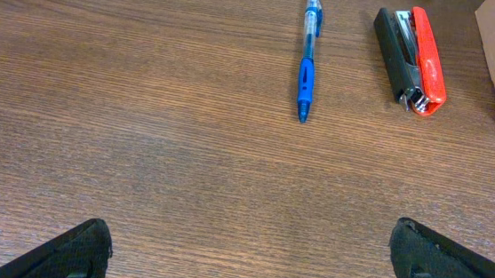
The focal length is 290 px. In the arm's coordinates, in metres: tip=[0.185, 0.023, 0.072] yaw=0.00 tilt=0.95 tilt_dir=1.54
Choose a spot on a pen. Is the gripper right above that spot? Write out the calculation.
Pen: at (307, 59)
Spot straight below the gripper: (246, 255)
Gap right in the image: about 0.045 m
Gap up in the image: about 0.144 m
Image right, in the arm's axes = (cos(yaw), sin(yaw)) = (cos(0.00), sin(0.00)) = (1.000, 0.000)
Image up, in the arm's axes = (-sin(yaw), cos(yaw)) = (0.000, 1.000)
Move = gap right * image right + gap up * image up = 0.045 * (1.000, 0.000) + 0.144 * (0.000, 1.000) = (0.045, 0.144) m
Goal = tip + move = (0.185, 0.023) + (0.045, 0.144) = (0.230, 0.167) m
Length of the move = sqrt(0.045^2 + 0.144^2) = 0.151 m
Lined up (within 0.02 m)? 0.151 >= 0.02, so no
